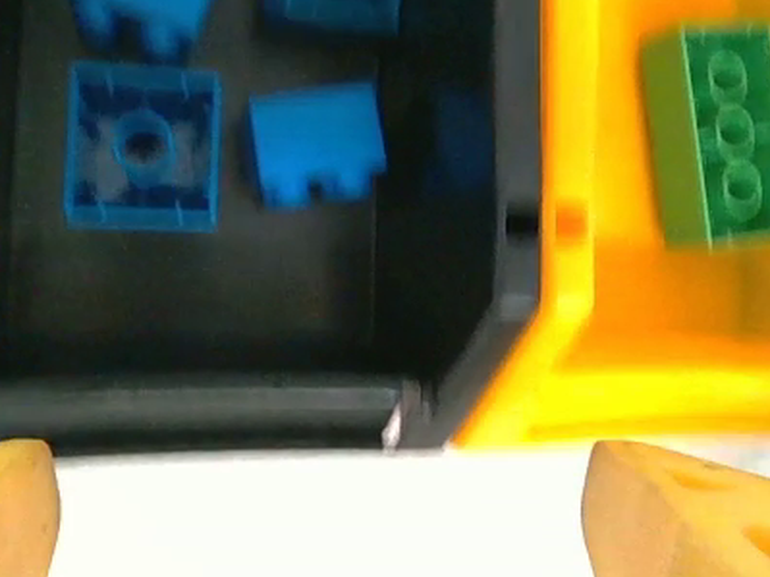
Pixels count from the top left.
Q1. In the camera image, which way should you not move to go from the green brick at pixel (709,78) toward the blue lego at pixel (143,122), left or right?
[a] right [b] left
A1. a

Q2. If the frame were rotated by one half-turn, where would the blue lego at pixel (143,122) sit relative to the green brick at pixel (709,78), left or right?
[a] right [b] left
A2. a

